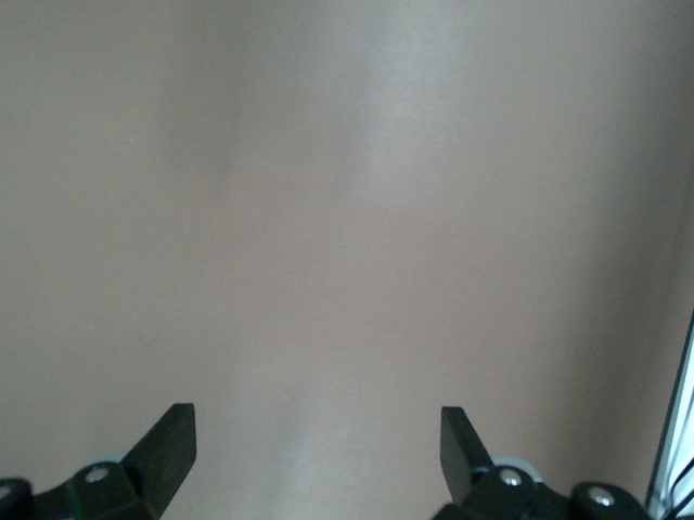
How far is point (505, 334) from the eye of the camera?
1.257ft

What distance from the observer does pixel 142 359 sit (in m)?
0.35

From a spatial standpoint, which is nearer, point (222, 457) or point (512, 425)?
point (222, 457)

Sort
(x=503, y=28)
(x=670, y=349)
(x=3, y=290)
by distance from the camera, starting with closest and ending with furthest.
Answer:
(x=3, y=290), (x=503, y=28), (x=670, y=349)

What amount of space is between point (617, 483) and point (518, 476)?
39.8 cm

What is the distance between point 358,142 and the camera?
0.36m

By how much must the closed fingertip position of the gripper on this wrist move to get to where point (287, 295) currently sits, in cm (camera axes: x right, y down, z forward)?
(-4.2, -3.1, 19.7)

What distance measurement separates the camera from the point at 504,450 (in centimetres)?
38.8

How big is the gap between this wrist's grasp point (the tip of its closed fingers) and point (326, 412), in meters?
0.22

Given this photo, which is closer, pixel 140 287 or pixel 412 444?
pixel 140 287

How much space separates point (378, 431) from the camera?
1.228 ft

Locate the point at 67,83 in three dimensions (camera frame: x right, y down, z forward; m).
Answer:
(-0.227, -0.143, 0.334)

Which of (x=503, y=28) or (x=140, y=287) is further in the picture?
(x=503, y=28)

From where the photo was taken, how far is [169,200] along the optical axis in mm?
347

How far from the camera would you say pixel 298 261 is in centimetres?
36.0

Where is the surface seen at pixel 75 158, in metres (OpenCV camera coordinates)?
(-0.223, -0.084, 0.337)

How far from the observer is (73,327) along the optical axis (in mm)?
343

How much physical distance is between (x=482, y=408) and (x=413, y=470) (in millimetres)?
84

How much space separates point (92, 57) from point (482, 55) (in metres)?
0.33

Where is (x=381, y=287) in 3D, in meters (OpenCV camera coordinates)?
(0.028, 0.023, 0.369)

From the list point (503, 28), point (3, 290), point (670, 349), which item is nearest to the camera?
point (3, 290)

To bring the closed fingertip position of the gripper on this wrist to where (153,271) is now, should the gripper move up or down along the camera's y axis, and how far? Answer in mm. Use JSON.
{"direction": "up", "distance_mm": 52}

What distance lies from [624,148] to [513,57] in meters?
0.14

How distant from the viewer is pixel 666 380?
40.1cm

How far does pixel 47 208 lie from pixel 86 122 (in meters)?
0.08

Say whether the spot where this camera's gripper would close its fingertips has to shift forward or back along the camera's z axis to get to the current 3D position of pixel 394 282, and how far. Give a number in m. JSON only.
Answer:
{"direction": "forward", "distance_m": 0.207}

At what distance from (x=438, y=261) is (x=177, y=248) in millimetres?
225
